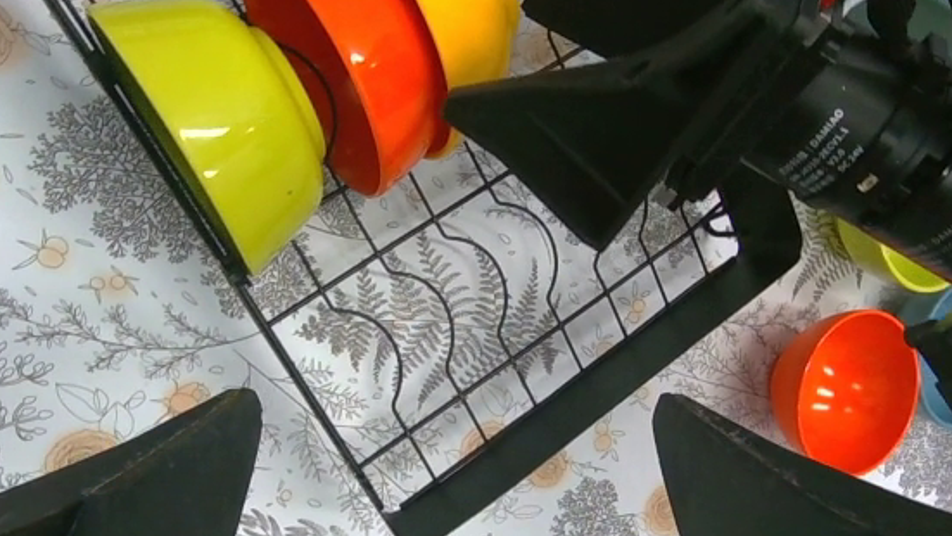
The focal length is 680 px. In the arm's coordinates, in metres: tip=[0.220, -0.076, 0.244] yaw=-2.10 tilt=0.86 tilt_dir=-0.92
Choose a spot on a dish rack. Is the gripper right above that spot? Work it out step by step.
Dish rack: at (527, 455)
Going straight down, the gripper lands at: (286, 321)
Gap right in the picture ~ 0.112 m
Gap up in the picture ~ -0.069 m
Picture right, in the arm's axes = (cos(yaw), sin(yaw)) = (cos(-2.10), sin(-2.10)) = (-0.505, -0.863)
Picture up, in the arm's axes = (-sin(yaw), cos(yaw)) = (0.863, -0.505)
Move = gap right * picture right + gap up * picture up = 0.112 * (-0.505, -0.863) + (-0.069) * (0.863, -0.505) = (-0.116, -0.062) m
New position = tip + move = (0.220, -0.076) + (-0.116, -0.062) = (0.104, -0.138) m
Length of the move = sqrt((-0.116)**2 + (-0.062)**2) = 0.132 m
Lined up (within 0.02 m)? 0.132 >= 0.02, so no
